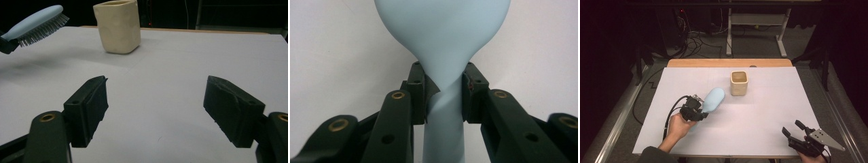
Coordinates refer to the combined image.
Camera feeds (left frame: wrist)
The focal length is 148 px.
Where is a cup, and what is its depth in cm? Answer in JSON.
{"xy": [118, 25], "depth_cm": 30.8}
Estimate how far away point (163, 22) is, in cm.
181.2
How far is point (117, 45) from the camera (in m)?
0.34
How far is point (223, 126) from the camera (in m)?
0.08
